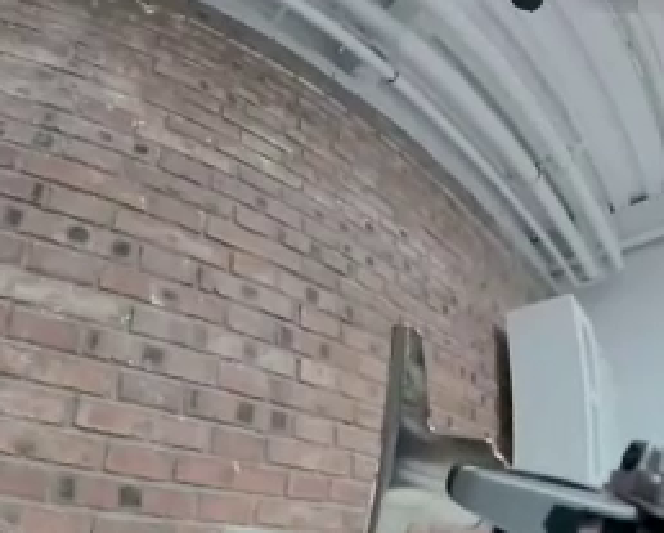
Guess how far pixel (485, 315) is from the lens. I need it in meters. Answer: 1.60 m
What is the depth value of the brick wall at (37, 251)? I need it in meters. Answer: 0.50 m
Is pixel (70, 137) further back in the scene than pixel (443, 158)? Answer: no
